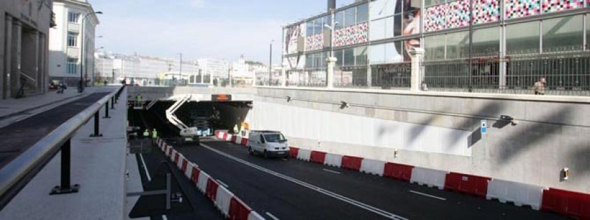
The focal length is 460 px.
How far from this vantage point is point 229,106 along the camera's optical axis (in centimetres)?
6103

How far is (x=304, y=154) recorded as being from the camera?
30.0 meters

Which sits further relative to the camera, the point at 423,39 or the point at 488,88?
the point at 423,39

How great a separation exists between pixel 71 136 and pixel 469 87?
66.6 ft

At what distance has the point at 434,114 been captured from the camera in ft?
74.4

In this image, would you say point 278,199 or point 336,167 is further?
point 336,167

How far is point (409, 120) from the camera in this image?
960 inches

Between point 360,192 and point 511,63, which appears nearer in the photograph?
point 360,192

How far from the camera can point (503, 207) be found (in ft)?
49.6

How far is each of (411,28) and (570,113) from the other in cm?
1830

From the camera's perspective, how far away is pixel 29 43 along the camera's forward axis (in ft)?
122

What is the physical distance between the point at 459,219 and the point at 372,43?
87.0ft

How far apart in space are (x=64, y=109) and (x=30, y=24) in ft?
59.9

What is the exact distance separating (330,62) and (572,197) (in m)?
20.6

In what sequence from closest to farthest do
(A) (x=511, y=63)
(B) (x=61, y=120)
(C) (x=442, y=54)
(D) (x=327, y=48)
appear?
(B) (x=61, y=120)
(A) (x=511, y=63)
(C) (x=442, y=54)
(D) (x=327, y=48)

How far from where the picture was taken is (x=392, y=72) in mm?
27844

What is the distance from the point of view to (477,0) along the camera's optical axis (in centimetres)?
2831

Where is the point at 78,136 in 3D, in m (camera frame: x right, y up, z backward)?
(-5.12, -0.62, -10.81)

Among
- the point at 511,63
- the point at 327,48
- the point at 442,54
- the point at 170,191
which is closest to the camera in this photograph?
the point at 170,191

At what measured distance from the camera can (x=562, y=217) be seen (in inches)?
546

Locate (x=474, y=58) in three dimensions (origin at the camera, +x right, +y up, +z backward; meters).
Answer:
(9.18, 2.61, -23.34)

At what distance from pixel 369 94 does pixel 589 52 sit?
1139 cm

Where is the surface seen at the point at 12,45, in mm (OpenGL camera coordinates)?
(-19586, 4459, -31766)
